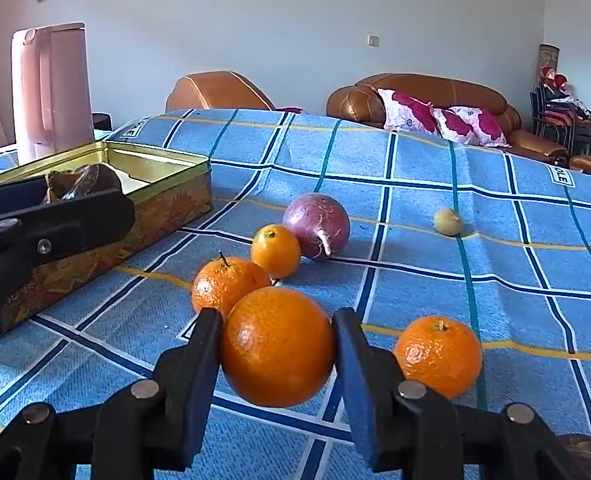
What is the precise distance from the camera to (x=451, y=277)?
27.5 cm

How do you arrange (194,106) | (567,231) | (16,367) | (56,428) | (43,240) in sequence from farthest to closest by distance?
(194,106), (567,231), (16,367), (43,240), (56,428)

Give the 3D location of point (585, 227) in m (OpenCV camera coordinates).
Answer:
(0.328, -0.009, 0.326)

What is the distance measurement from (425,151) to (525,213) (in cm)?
14.6

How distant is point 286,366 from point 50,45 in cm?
52.9

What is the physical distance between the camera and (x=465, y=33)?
290.7 centimetres

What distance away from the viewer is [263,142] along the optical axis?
0.480 meters

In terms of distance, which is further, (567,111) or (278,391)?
(567,111)

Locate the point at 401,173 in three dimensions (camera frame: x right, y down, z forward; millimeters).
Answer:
(124, -76, 415)

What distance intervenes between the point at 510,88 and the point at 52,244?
14.483 ft

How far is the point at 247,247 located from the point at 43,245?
218mm

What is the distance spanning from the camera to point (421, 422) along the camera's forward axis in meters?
0.067

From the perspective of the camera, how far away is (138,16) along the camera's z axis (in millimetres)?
1999

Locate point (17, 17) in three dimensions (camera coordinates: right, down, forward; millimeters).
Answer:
(-1851, -1481, 1633)

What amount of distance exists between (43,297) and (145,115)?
8.099 ft

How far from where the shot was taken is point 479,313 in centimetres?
23.3

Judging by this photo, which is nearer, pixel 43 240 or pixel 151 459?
pixel 151 459

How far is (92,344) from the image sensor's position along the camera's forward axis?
0.188 metres

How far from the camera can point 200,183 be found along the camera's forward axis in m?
0.345

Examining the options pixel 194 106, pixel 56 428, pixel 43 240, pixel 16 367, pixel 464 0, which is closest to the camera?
pixel 56 428

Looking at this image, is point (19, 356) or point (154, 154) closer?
point (19, 356)

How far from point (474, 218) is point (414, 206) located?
0.222 ft

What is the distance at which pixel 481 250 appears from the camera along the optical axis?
1.003 feet
